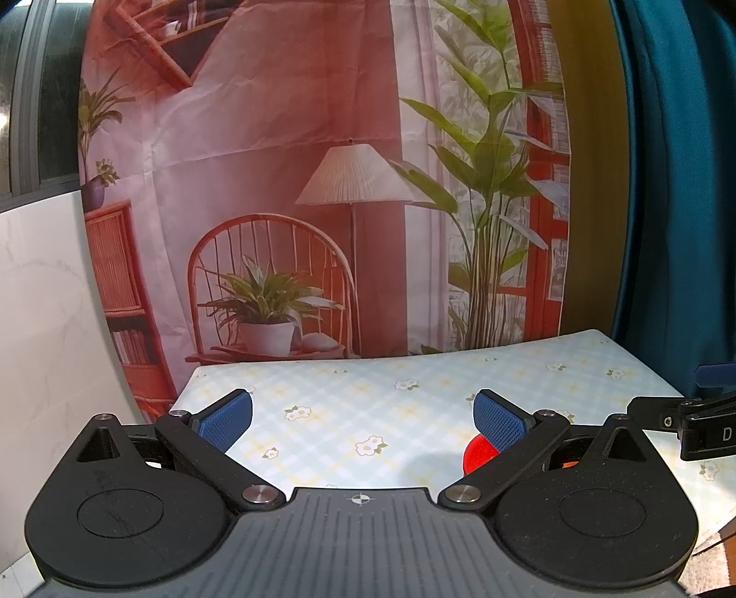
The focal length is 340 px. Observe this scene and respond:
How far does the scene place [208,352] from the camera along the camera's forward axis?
0.847 m

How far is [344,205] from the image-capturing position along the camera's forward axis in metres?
0.702

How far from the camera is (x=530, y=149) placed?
632mm

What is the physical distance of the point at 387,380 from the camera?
652mm

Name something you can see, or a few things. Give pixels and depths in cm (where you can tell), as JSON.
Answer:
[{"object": "red bowl", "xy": [479, 453], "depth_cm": 35.8}, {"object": "white marble wall", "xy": [42, 322]}]

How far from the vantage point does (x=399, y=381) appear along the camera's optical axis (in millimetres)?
645

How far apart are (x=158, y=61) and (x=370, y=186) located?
0.638 metres

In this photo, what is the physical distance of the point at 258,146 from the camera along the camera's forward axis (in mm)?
658

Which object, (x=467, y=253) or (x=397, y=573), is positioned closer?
(x=397, y=573)

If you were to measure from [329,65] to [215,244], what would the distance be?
18.86 inches

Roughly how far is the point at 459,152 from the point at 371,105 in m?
0.207

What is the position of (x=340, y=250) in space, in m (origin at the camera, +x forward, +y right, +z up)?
(0.739, -0.045, 0.132)

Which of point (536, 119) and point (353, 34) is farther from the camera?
point (536, 119)

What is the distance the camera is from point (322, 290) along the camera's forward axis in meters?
0.774

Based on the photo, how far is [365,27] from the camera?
0.550 metres

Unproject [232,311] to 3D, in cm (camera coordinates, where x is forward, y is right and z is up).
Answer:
(80.1, -31.5, -0.1)

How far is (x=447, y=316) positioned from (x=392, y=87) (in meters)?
0.529

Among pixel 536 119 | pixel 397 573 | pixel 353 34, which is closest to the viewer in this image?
pixel 397 573
